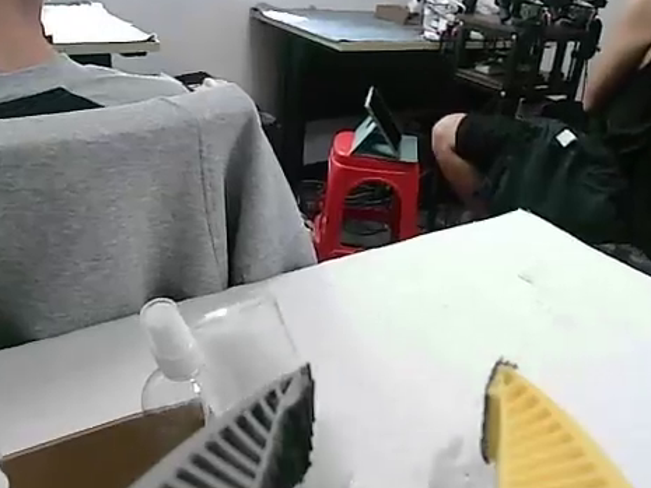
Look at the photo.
depth from camera for point x=273, y=10
(Unit: centimetres) Round it. Format: JSON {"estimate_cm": 236}
How much further away from here is point x=186, y=224 than point x=331, y=372? (Unit: centimetres) Round it. Format: JSON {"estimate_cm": 8}
Depth difference? point x=298, y=269 vs. point x=259, y=417. (Unit: centimetres) Round it. Format: JSON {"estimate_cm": 59}
Between point x=259, y=417 and point x=273, y=10, how far is it? (Unit: centimetres) Round it. Format: JSON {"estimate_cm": 243}
Find the depth of point x=237, y=118. (Unit: centimetres) Round it. Format: JSON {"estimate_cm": 59}
